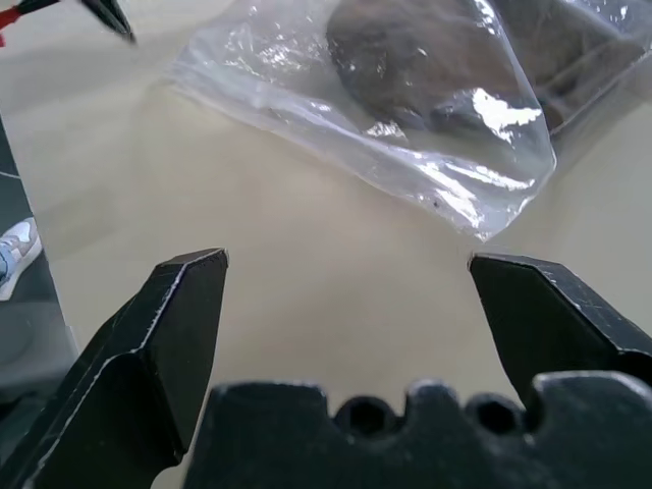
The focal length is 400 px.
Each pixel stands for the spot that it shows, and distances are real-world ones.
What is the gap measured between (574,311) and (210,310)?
2.66 inches

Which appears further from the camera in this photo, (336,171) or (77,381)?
(336,171)

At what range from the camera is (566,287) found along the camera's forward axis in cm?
6.9

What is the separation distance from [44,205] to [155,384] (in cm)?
24.2

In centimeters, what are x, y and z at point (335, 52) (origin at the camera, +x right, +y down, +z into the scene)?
(1.0, -13.4, 28.0)

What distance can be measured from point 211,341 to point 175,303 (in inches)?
0.81

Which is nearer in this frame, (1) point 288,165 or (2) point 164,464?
(2) point 164,464

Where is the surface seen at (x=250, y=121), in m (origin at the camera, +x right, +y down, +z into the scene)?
(-0.047, -0.081, 0.266)

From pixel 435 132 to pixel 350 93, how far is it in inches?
2.55

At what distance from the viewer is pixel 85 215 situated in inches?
9.41

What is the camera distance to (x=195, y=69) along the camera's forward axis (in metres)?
0.30

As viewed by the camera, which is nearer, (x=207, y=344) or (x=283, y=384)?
(x=283, y=384)

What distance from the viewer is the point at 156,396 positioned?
0.197ft

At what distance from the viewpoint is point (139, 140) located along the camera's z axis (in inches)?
10.61

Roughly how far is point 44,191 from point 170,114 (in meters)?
0.09

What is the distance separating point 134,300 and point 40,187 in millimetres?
242

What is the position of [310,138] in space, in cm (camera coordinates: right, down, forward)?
(-0.7, -6.6, 25.1)

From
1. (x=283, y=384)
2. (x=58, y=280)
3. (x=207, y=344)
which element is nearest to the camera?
(x=283, y=384)

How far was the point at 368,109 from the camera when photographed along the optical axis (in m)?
0.25

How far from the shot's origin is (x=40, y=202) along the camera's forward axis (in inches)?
9.75

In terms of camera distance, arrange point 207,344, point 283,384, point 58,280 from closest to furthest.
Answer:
1. point 283,384
2. point 207,344
3. point 58,280

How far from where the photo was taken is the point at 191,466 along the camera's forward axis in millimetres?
42

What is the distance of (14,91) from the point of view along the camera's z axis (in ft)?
0.99
